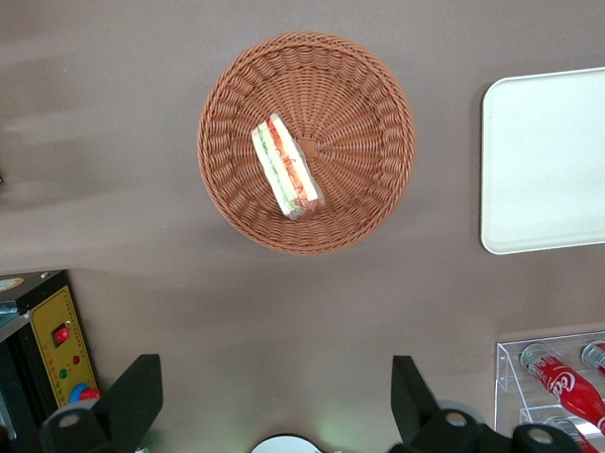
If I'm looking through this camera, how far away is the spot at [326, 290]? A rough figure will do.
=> The spot at [326, 290] sits about 64cm away.
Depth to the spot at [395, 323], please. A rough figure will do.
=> That's 66cm.
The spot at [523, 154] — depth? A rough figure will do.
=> 59cm.
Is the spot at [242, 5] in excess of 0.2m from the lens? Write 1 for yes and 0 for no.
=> 1
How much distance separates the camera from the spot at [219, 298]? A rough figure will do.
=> Depth: 64cm.
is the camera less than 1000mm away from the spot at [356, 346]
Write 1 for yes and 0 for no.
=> 1
